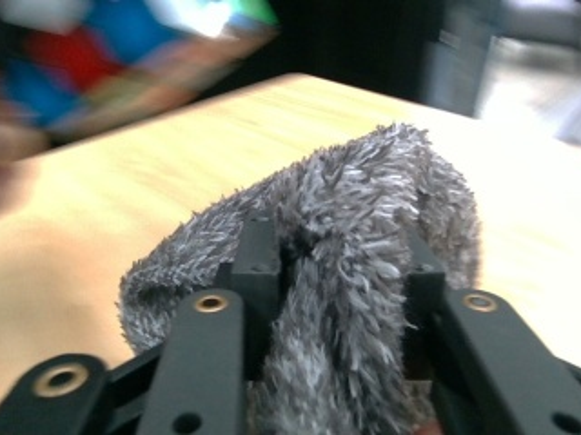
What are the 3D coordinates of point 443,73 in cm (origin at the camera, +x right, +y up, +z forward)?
(60.1, 56.7, 154.3)

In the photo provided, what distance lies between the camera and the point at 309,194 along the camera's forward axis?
0.280 ft

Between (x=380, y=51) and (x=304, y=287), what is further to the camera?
(x=380, y=51)

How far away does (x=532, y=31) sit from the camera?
2514 millimetres

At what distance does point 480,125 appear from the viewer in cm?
47.4

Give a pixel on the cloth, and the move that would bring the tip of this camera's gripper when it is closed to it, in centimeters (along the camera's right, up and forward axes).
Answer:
[360,209], offset (0.6, 0.8, -3.2)

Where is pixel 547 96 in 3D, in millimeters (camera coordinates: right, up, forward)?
(1474, 693, 2253)

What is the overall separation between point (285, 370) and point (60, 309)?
24.0 cm

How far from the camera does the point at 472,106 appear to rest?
5.906ft

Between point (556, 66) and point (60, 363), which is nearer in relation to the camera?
point (60, 363)

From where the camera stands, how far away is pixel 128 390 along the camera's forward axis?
65mm

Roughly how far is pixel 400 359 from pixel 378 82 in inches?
57.85

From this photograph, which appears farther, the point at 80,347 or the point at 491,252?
the point at 491,252

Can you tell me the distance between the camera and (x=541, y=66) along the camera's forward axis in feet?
9.049

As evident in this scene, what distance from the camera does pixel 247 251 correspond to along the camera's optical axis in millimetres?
84

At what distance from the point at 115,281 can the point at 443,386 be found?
25.5 centimetres

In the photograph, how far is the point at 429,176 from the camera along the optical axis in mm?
103

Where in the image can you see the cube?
[133, 46]
